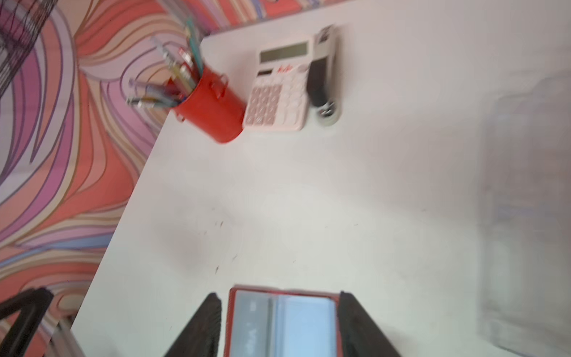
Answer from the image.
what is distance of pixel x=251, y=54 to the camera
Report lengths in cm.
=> 51.8 cm
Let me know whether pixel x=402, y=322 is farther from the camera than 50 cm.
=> no
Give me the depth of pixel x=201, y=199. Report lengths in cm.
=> 43.6 cm
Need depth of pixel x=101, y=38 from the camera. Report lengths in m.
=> 0.506 m
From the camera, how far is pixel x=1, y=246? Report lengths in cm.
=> 43.5 cm
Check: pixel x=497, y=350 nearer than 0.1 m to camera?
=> no
